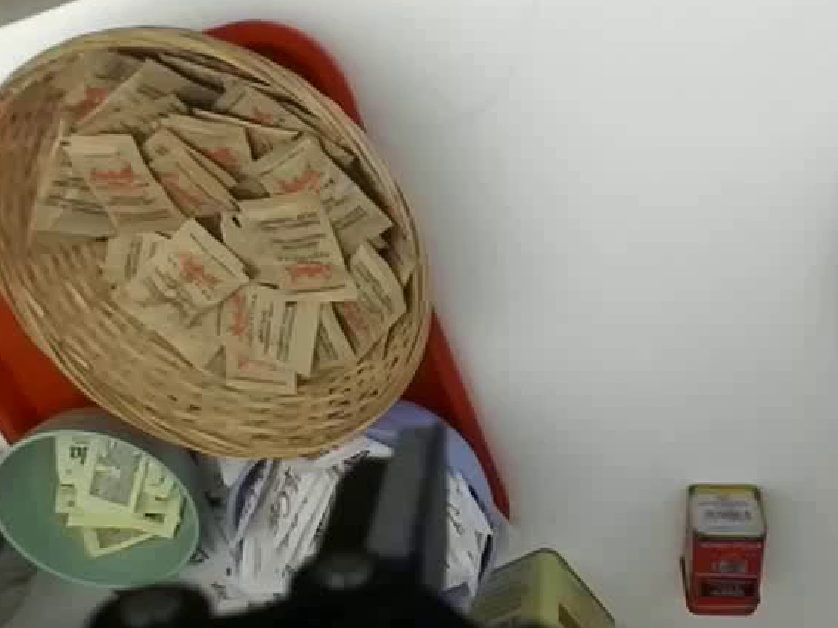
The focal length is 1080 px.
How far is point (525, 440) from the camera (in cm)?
66.0
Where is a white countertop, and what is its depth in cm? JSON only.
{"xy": [649, 261], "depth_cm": 58.9}
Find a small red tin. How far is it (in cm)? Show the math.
Position in the image: (725, 549)
Edge pixels: (724, 484), (724, 615)
Apparent size = 615 - 484 = 131 px
Physical size ≈ 8.3 cm
Depth = focal length * physical size / apparent size = 1080 * 8.3 / 131 = 68.4 cm
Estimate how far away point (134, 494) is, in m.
0.658
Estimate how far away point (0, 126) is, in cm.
50.8
